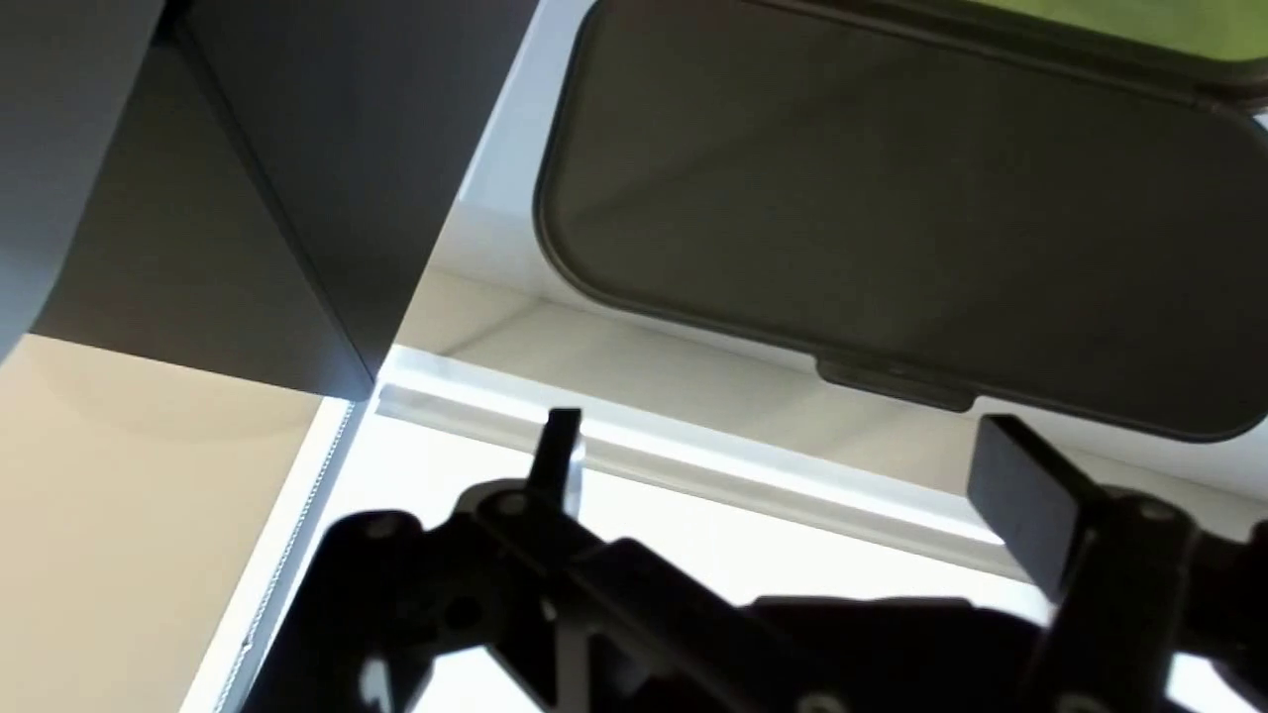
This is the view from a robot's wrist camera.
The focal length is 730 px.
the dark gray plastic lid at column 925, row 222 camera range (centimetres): 22.5
